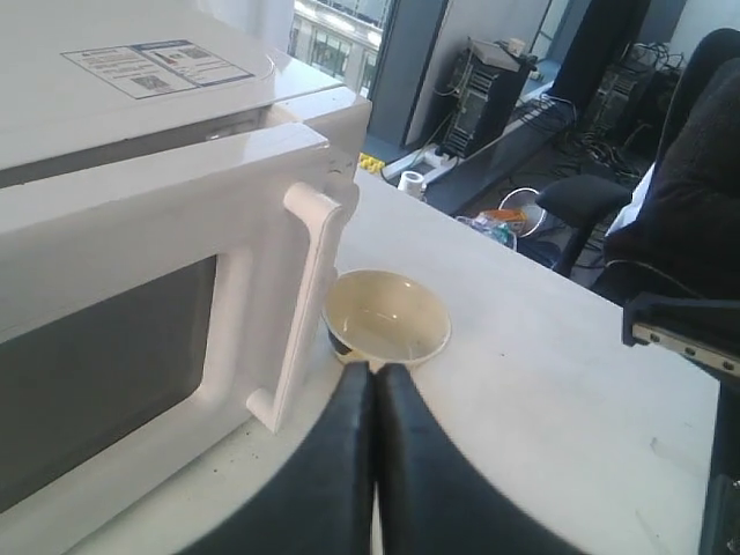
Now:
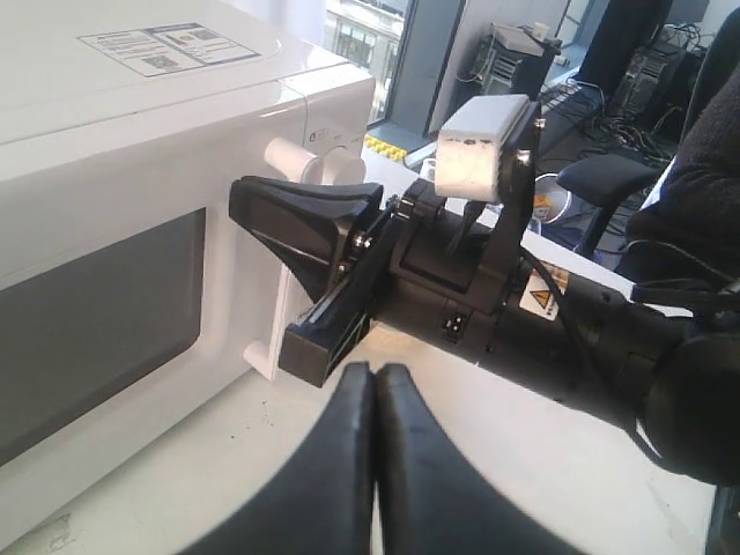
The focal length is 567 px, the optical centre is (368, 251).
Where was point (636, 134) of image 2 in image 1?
[607, 150]
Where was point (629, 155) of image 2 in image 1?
[603, 172]
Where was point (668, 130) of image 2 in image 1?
[638, 146]
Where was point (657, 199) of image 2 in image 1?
[637, 216]
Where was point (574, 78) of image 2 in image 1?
[547, 93]
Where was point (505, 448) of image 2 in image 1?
[496, 478]
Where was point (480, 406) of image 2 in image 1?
[470, 434]
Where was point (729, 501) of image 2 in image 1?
[717, 531]
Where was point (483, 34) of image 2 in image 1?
[461, 48]
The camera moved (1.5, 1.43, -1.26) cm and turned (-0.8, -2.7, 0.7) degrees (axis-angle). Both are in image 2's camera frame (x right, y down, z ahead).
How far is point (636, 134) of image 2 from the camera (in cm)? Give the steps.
Match in image 1: (607, 150)
Lens distortion: small
Without the rotation = (607, 150) rotated by (0.8, 2.7, -0.7) degrees = (638, 136)
Parallax in x = 638 - 636 = 2 px, too small to triangulate
Depth by eye ≈ 385.8 cm
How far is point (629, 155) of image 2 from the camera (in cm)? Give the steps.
Match in image 1: (603, 172)
Lens distortion: small
Without the rotation = (603, 172) rotated by (0.8, 2.7, -0.7) degrees = (634, 159)
Parallax in x = 634 - 629 = 5 px, too small to triangulate
Depth by eye ≈ 354.5 cm
